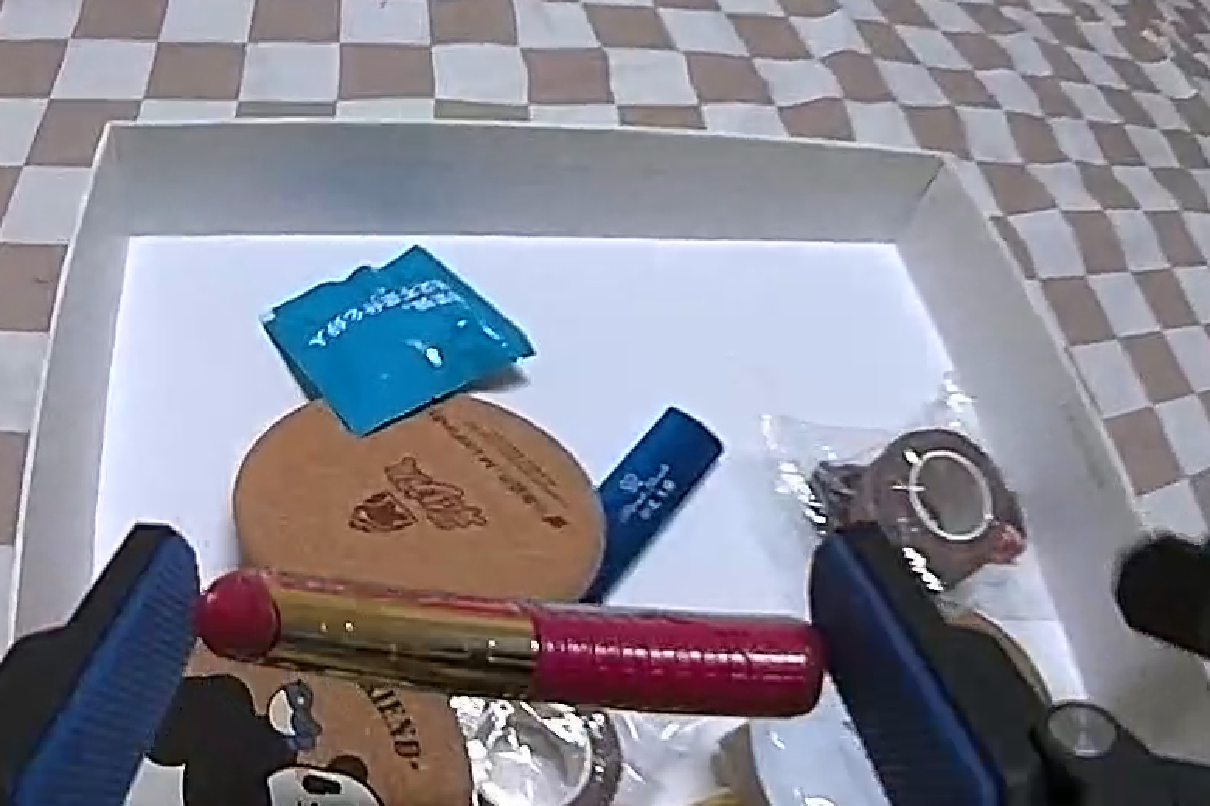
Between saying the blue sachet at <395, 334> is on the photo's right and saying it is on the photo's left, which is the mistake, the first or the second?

the first

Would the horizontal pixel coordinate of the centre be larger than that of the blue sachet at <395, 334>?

yes

